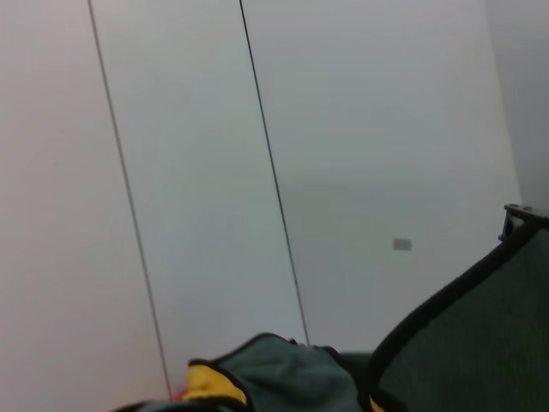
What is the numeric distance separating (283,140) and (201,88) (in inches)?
8.70

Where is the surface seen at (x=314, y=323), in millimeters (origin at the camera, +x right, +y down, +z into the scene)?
(79, 199, 905)

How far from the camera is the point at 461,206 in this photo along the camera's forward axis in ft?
2.77

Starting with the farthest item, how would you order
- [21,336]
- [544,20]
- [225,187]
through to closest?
[544,20] → [225,187] → [21,336]

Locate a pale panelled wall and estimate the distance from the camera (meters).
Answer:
(360, 129), 0.875 meters

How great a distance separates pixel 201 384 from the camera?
1.642ft

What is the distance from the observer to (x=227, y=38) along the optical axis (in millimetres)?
833

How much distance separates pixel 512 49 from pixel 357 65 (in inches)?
15.47

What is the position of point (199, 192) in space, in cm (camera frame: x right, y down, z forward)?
(-9.0, -2.0, 67.4)

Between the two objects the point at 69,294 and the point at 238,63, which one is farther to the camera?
the point at 238,63

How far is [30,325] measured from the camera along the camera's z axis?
0.42 m

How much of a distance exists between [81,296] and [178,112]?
11.05 inches

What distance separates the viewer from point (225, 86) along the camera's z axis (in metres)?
0.79

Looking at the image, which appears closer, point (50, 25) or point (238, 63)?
point (50, 25)

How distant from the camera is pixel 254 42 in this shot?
90.9 cm

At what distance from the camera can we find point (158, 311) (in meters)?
0.57

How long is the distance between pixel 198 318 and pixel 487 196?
0.50m

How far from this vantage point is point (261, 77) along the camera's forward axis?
90.9cm
